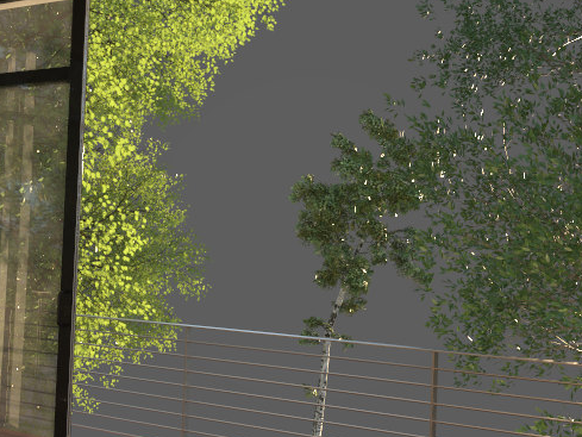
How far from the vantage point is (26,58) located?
534 cm

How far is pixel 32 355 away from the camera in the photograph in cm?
520

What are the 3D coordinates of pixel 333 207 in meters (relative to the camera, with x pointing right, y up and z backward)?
(0.97, 0.24, -23.40)

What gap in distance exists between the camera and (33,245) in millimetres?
5234

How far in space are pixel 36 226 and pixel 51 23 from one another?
0.98 m

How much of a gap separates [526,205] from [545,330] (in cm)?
250

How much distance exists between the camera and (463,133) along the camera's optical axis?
10.8 metres

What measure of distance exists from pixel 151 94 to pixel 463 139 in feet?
18.9

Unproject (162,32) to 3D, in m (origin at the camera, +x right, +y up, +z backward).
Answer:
(-1.38, 2.04, -11.78)

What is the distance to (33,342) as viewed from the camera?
17.1ft

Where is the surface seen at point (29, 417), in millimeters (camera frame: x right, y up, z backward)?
(-1231, -945, -5199)

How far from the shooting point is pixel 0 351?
17.6ft

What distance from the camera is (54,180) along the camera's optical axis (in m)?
5.16

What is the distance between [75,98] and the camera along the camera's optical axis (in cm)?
507

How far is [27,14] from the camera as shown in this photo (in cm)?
535
